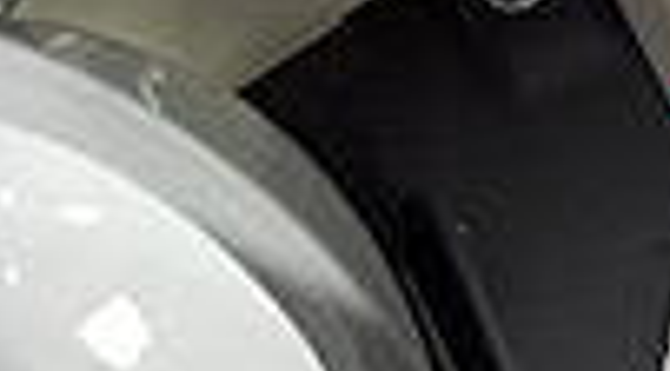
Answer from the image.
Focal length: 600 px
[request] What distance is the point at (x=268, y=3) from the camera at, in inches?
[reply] 36.4in
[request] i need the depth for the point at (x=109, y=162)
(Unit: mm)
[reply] 149mm
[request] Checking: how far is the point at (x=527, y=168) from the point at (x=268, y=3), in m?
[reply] 0.571m
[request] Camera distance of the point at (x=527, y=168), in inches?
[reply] 19.4in
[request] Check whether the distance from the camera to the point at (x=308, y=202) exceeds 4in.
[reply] yes
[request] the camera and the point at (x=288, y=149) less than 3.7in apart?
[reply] no
